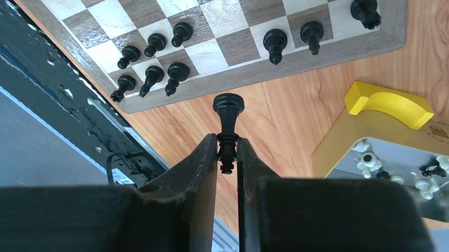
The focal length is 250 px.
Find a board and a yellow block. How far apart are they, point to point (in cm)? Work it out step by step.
Board: at (100, 9), depth ≈ 20.7 cm
Yellow block: at (406, 106), depth ≈ 25.0 cm
Gap in the image plane ≈ 29.4 cm
Depth gap = 25.0 - 20.7 = 4.3 cm
Distance = sqrt(gap in the image plane^2 + depth gap^2) = sqrt(29.4^2 + 4.3^2) = 29.7 cm
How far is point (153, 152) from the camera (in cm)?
38.5
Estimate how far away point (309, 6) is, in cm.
18.6
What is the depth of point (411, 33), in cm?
21.4
